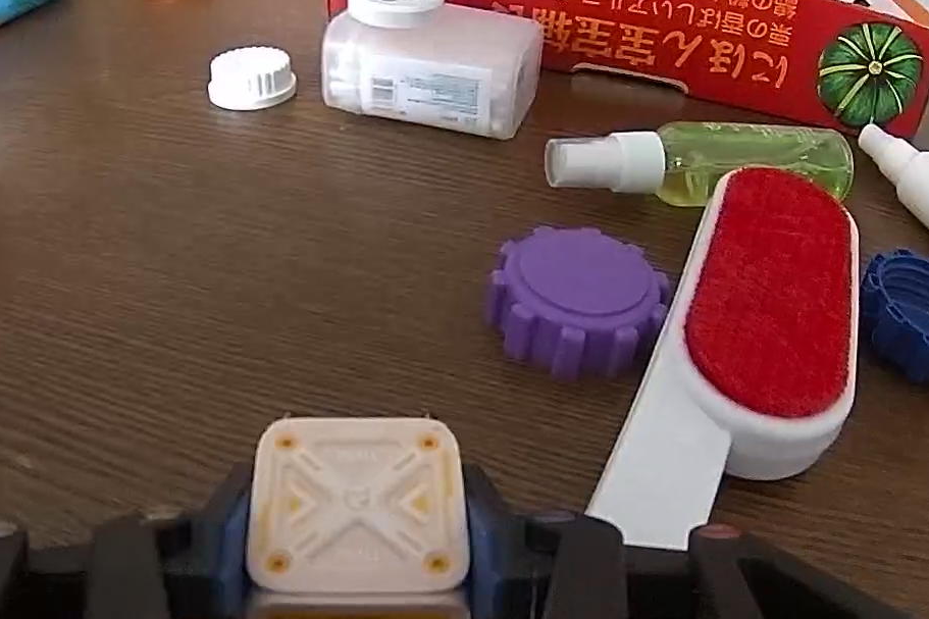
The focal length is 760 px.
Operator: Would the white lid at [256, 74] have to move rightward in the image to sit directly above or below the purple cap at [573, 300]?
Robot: yes
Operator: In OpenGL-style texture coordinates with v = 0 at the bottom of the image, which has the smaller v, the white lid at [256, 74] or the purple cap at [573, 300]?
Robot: the purple cap
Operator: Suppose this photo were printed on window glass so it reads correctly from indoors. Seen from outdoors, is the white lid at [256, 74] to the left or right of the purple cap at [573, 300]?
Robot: right
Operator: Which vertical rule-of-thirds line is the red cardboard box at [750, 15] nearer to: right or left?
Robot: right
